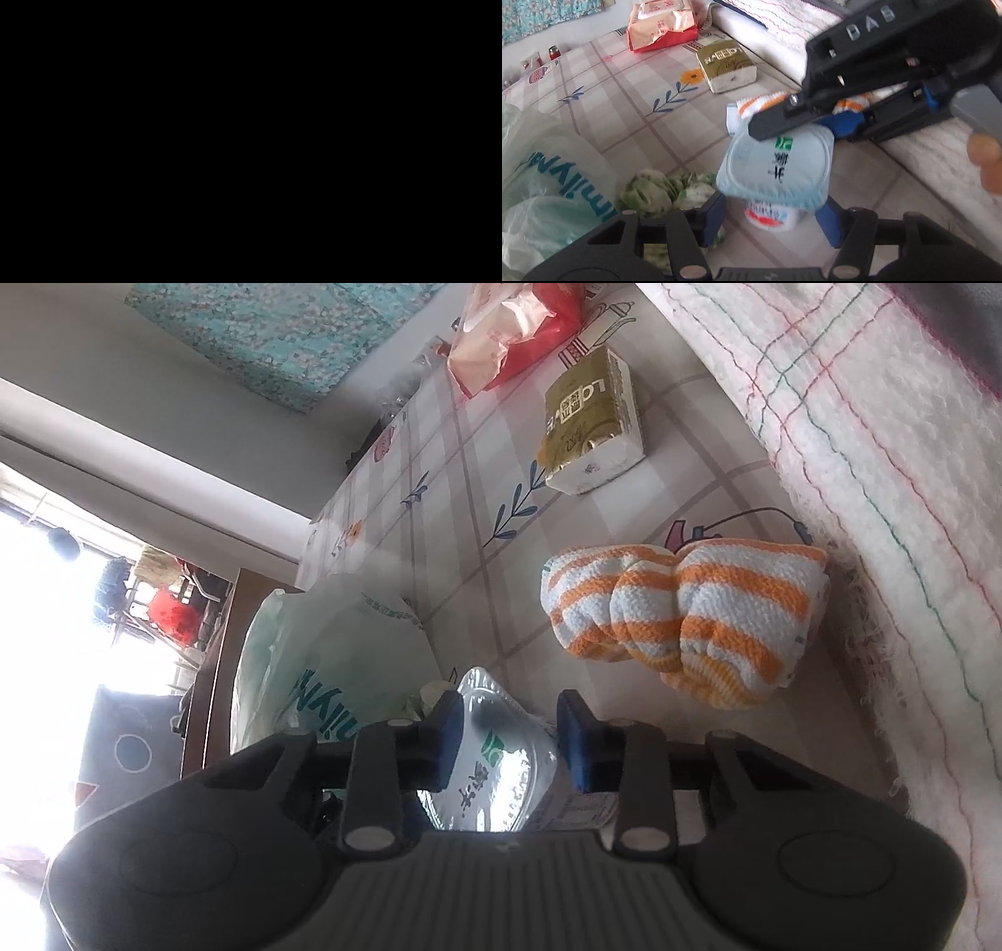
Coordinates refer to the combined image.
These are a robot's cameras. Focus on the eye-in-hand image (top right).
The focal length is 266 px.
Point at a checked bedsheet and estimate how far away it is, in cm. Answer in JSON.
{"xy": [629, 94], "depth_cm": 30.3}
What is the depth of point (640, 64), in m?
0.36
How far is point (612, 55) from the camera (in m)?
0.39
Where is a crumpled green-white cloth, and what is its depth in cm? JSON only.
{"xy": [664, 191], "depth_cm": 16.9}
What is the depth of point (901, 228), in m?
0.09
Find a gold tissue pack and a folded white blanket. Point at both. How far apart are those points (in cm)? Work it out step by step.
Gold tissue pack: at (726, 66), depth ~ 28.5 cm
Folded white blanket: at (768, 7), depth ~ 33.8 cm
Offset across the image ~ 11.3 cm
Depth offset = 33.8 - 28.5 = 5.3 cm
Straight-line distance = sqrt(offset across the image**2 + depth offset**2) = sqrt(11.3**2 + 5.3**2) = 12.5 cm
